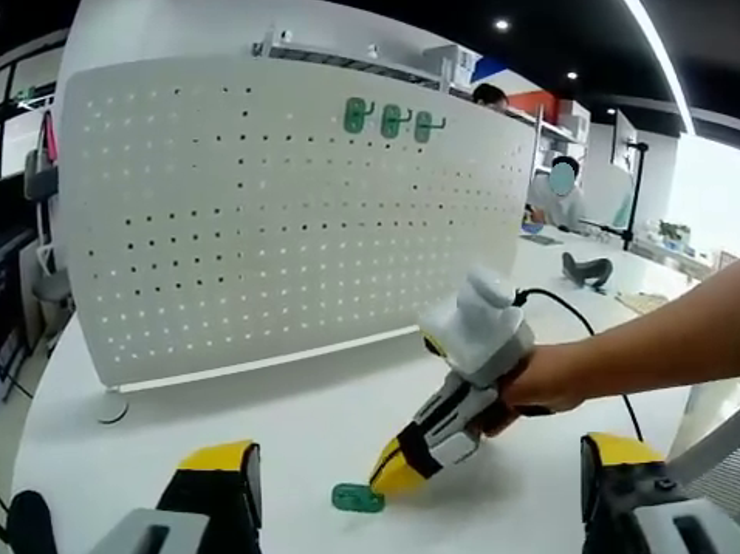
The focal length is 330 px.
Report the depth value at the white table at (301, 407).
13.5 inches
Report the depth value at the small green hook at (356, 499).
8.9 inches
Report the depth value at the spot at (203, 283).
13.3 inches
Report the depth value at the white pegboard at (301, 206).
14.5 inches
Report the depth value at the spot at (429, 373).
16.5 inches
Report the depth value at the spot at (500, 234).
22.0 inches
